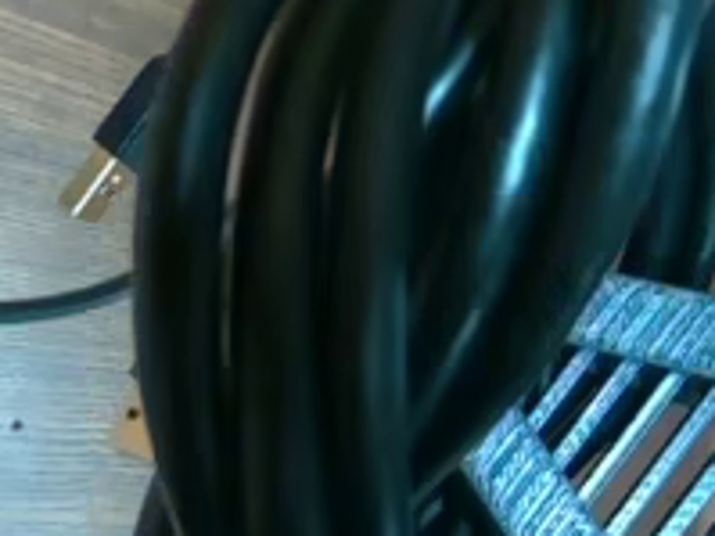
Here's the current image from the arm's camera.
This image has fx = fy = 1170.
1. Depth reading at pixel (x=386, y=66)?
9.3 cm
2. Estimate depth: pixel (x=670, y=408).
13.7 cm
3. Depth reading at pixel (x=397, y=375)?
9.1 cm
4. Quick one: depth of pixel (x=497, y=357)?
9.5 cm
5. Which is further off, pixel (x=12, y=303) or pixel (x=296, y=41)?
pixel (x=12, y=303)
